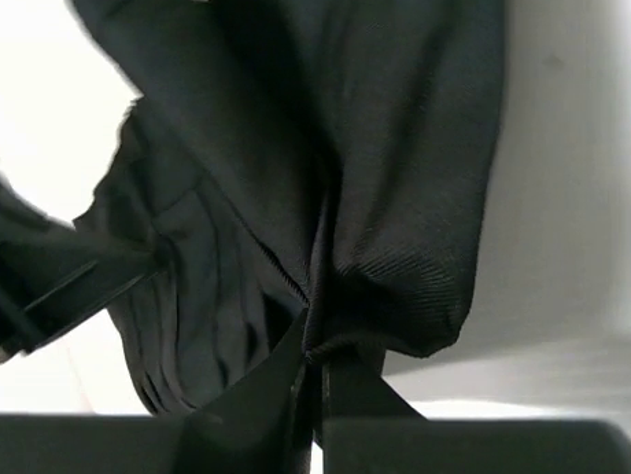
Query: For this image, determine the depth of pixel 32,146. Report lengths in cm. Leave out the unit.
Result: 67.8
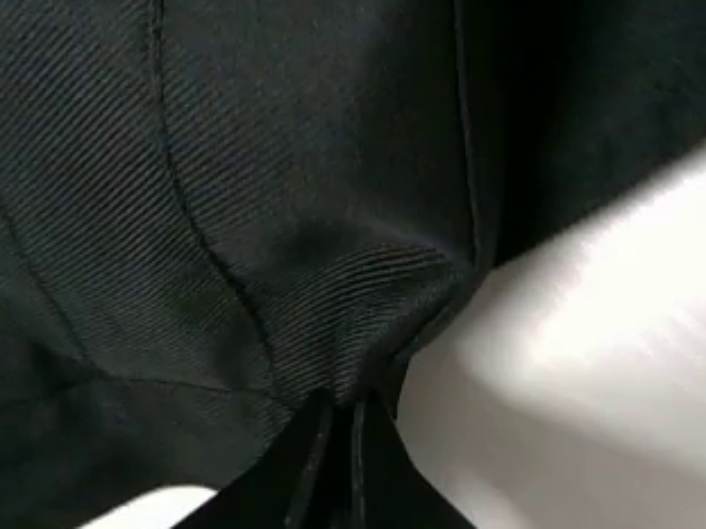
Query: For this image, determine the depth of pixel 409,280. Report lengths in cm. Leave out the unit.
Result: 13.5
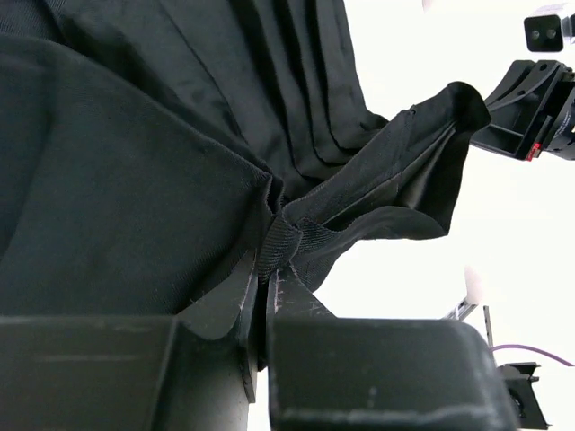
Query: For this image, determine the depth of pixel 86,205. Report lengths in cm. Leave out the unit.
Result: 20.2
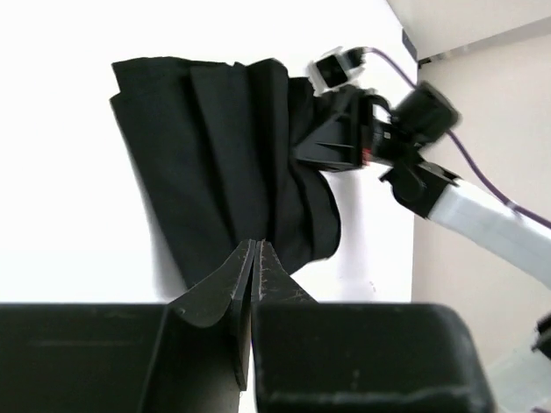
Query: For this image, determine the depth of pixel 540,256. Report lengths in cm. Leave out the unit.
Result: 38.8
